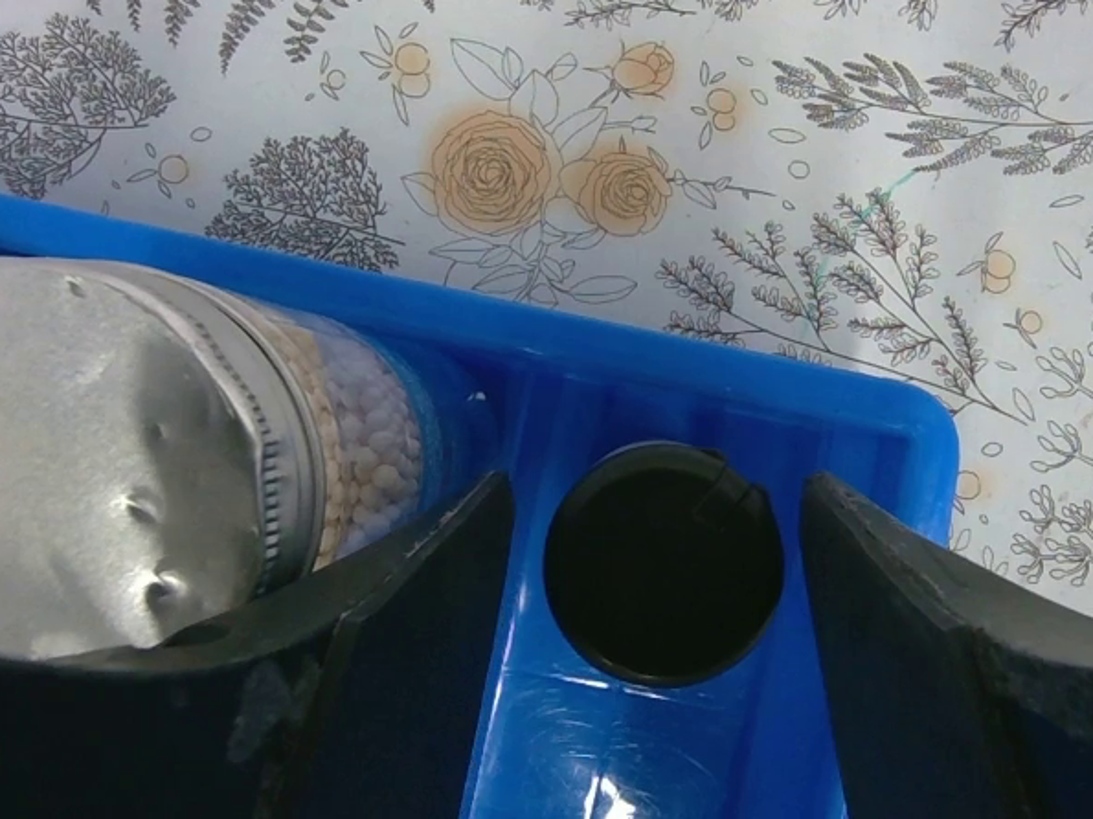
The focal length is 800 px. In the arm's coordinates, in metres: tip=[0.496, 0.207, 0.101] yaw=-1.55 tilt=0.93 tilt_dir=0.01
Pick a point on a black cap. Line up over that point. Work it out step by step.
Black cap: at (664, 564)
Spot straight below the gripper: (651, 484)
Offset right in the picture ≈ 0.002 m
Offset up in the picture ≈ -0.012 m
Picture right, in the arm's axes = (cos(yaw), sin(yaw)) = (cos(-1.55), sin(-1.55)) = (0.021, -1.000)
Picture up, in the arm's axes = (-sin(yaw), cos(yaw)) = (1.000, 0.021)
Move = offset right × picture right + offset up × picture up = 0.002 × (0.021, -1.000) + (-0.012) × (1.000, 0.021) = (-0.012, -0.002) m
Goal = tip + move = (0.496, 0.207) + (-0.012, -0.002) = (0.484, 0.205) m
Distance to move = √((-0.012)² + (-0.002)²) = 0.012 m
Lined up already (within 0.02 m)? 0.012 < 0.02, so yes
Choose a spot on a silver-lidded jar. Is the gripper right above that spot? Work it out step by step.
Silver-lidded jar: at (72, 415)
Spot straight below the gripper: (651, 484)
Offset right in the picture ≈ -0.064 m
Offset up in the picture ≈ 0.012 m
Picture right, in the arm's axes = (cos(yaw), sin(yaw)) = (cos(-1.55), sin(-1.55)) = (0.021, -1.000)
Picture up, in the arm's axes = (-sin(yaw), cos(yaw)) = (1.000, 0.021)
Move = offset right × picture right + offset up × picture up = -0.064 × (0.021, -1.000) + 0.012 × (1.000, 0.021) = (0.011, 0.064) m
Goal = tip + move = (0.496, 0.207) + (0.011, 0.064) = (0.507, 0.271) m
Distance to move = √(0.011² + 0.064²) = 0.065 m
Lined up (within 0.02 m)? 0.065 ≥ 0.02, so no
